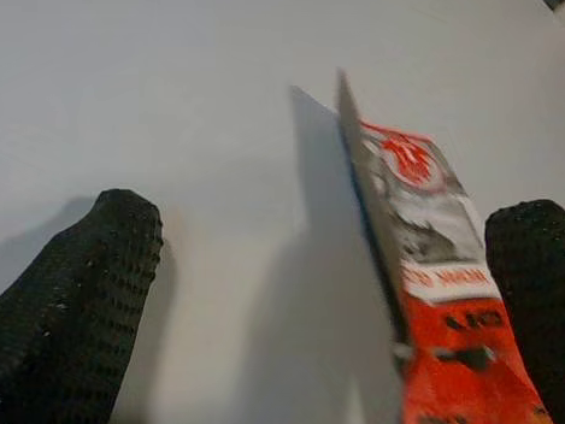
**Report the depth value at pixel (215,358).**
approx. 9.9 cm

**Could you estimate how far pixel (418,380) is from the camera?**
approx. 10.9 cm

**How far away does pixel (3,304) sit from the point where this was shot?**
approx. 6.5 cm

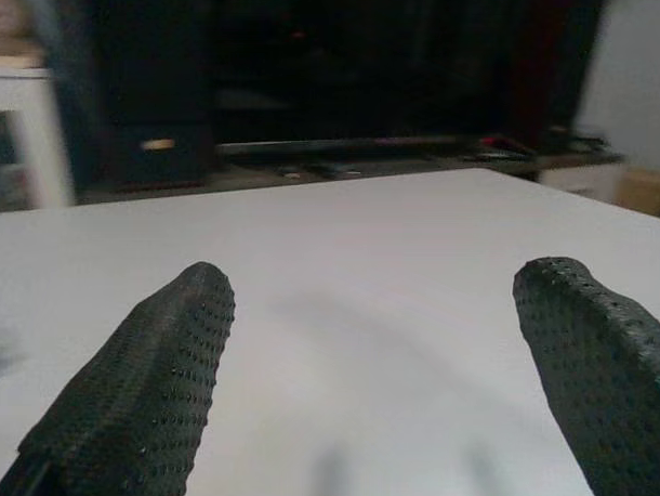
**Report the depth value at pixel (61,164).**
approx. 98.5 cm

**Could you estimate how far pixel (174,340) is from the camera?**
approx. 7.0 cm

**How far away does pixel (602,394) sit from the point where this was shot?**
approx. 7.0 cm

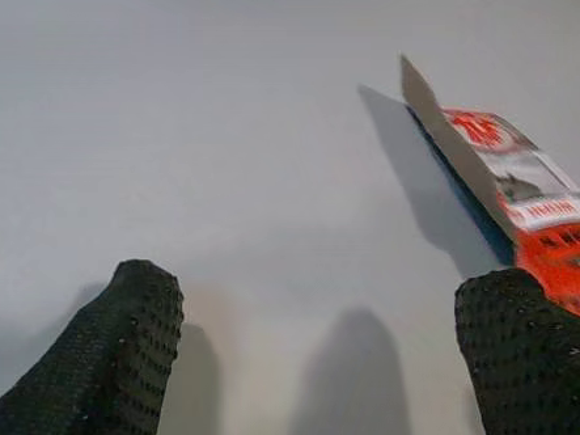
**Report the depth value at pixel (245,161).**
approx. 14.3 cm

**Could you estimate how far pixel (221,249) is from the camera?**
approx. 12.1 cm

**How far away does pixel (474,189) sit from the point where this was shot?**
approx. 16.4 cm

